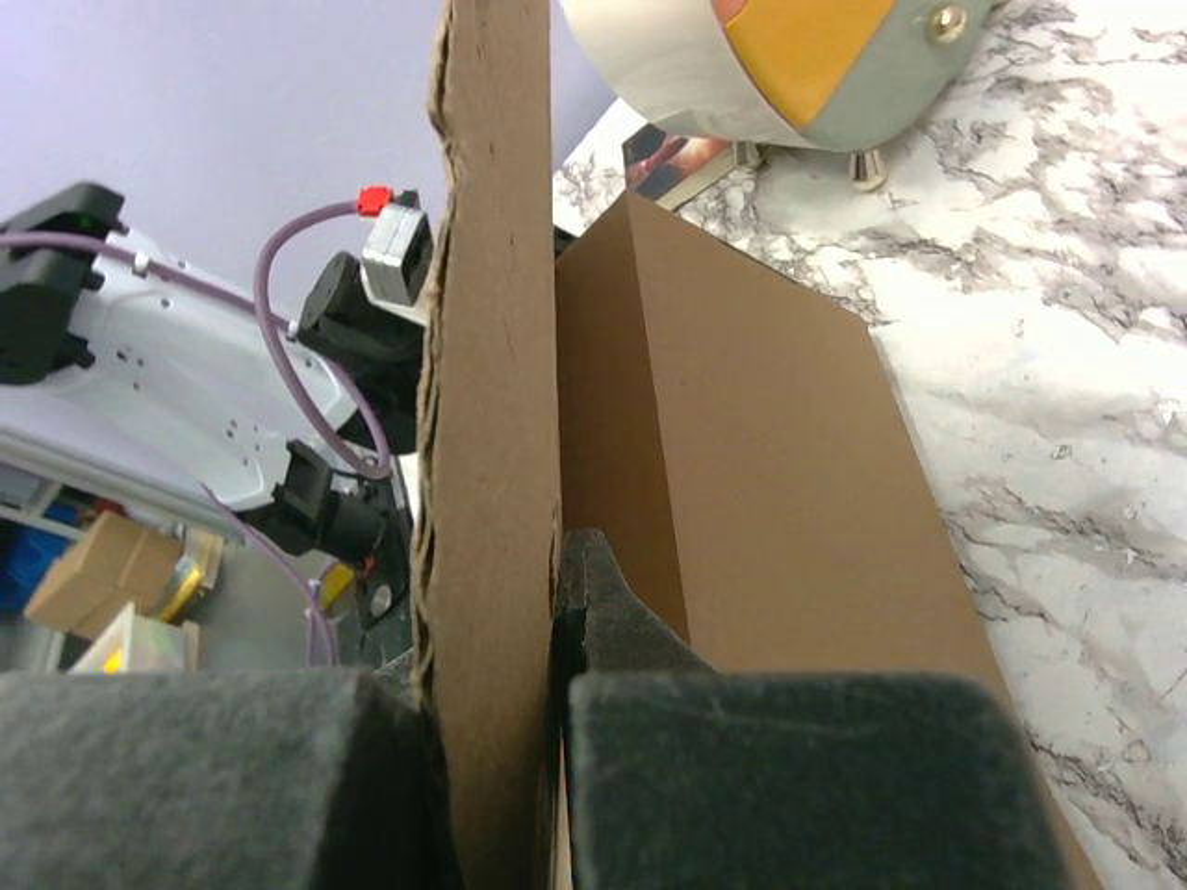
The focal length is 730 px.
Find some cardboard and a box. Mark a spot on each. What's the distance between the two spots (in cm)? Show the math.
Cardboard: at (739, 455), depth: about 25.8 cm
Box: at (121, 564), depth: about 92.9 cm
Difference across the image: about 67.8 cm
Depth difference = 92.9 - 25.8 = 67.1 cm
Straight-line distance = sqrt(difference across the image^2 + depth difference^2) = sqrt(67.8^2 + 67.1^2) = 95.4 cm
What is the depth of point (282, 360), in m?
0.49
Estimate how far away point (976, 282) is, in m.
0.42
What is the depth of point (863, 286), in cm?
47.6
